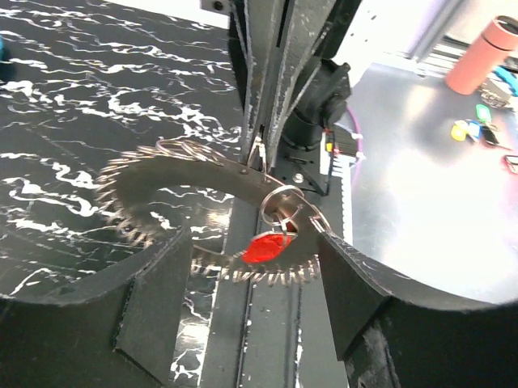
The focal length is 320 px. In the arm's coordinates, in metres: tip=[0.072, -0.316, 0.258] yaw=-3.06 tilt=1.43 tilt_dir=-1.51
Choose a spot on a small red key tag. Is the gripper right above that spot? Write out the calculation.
Small red key tag: pixel (265, 246)
Going straight down, the gripper lands at: (242, 272)
Gap right in the picture ≈ 0.009 m
Gap up in the picture ≈ 0.006 m
Picture right, in the arm's axes = (cos(yaw), sin(yaw)) = (cos(-3.06), sin(-3.06)) = (-0.997, -0.082)
Picture up, in the arm's axes = (-sin(yaw), cos(yaw)) = (0.082, -0.997)
Move = gap right × picture right + gap up × picture up = 0.009 × (-0.997, -0.082) + 0.006 × (0.082, -0.997) = (-0.008, -0.007) m
Target = tip + move = (0.072, -0.316) + (-0.008, -0.007) = (0.064, -0.323) m
Length of the move = √((-0.008)² + (-0.007)²) = 0.011 m
Lined up (within 0.02 m)? 0.011 < 0.02, so yes
